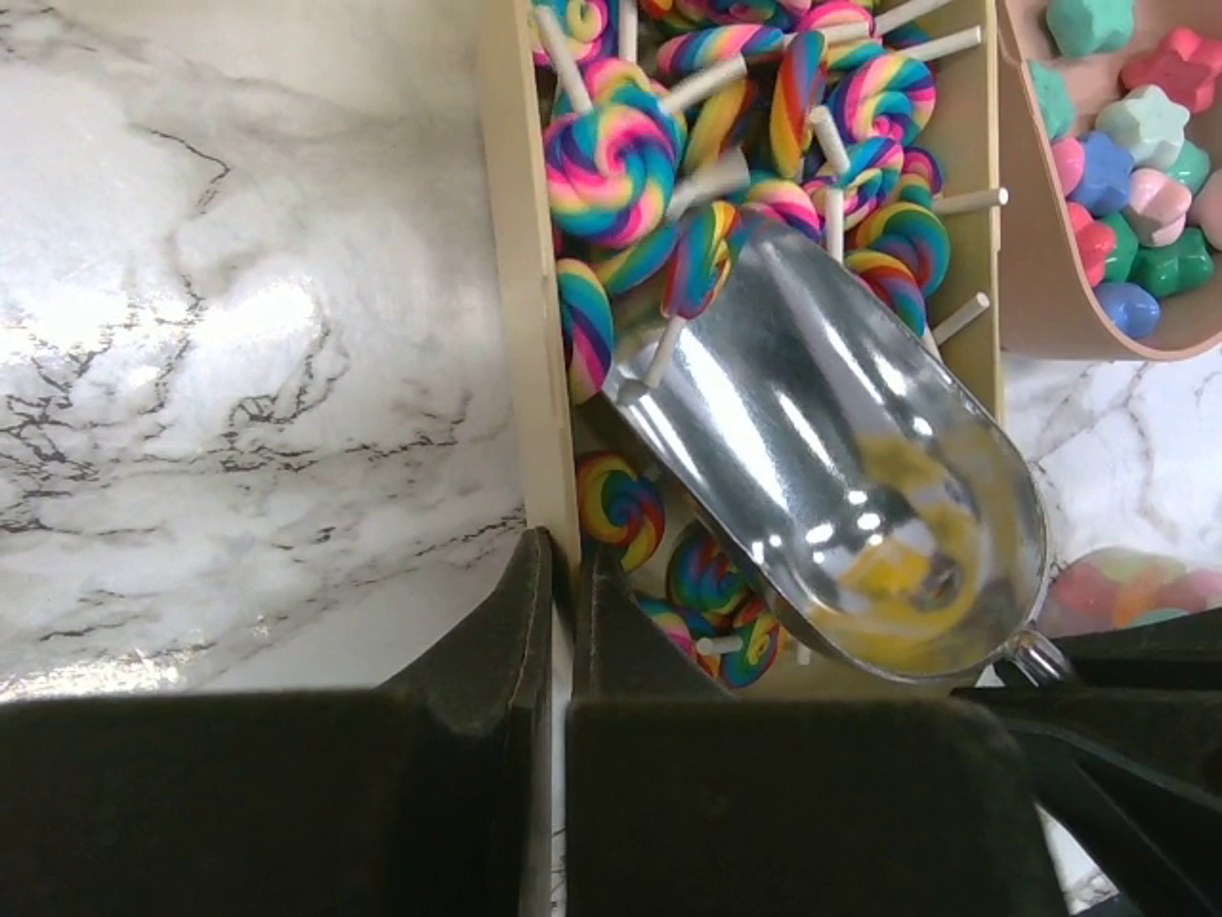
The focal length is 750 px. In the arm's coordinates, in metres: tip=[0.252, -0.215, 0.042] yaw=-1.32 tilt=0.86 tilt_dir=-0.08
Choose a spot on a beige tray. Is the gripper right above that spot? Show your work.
Beige tray: pixel (512, 287)
Going straight down, the gripper lands at: (545, 539)
Gap right in the image ≈ -0.013 m
Gap up in the image ≈ 0.054 m
Image right, in the arm's axes = (cos(yaw), sin(yaw)) = (cos(-1.32), sin(-1.32)) = (0.248, -0.969)
Image up, in the arm's axes = (-sin(yaw), cos(yaw)) = (0.969, 0.248)
Move = gap right * image right + gap up * image up = -0.013 * (0.248, -0.969) + 0.054 * (0.969, 0.248) = (0.049, 0.026) m
Goal = tip + move = (0.252, -0.215) + (0.049, 0.026) = (0.301, -0.189) m
Distance to move = sqrt(0.049^2 + 0.026^2) = 0.055 m
Lined up (within 0.02 m)? 0.055 >= 0.02, so no
